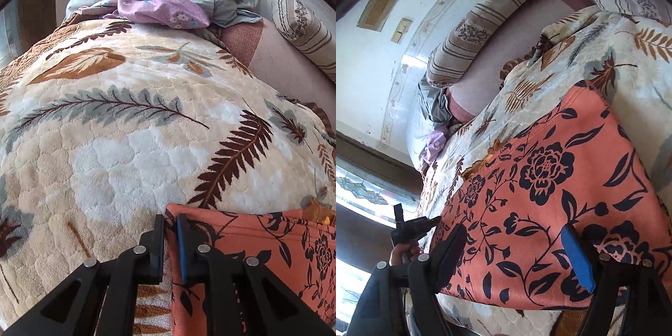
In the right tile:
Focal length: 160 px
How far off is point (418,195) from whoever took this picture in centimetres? 126.6 cm
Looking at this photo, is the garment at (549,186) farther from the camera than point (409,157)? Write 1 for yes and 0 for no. 0
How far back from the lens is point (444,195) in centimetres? 54.1 cm
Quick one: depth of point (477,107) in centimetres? 65.0 cm
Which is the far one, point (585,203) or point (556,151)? point (556,151)
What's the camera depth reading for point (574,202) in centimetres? 12.7 cm
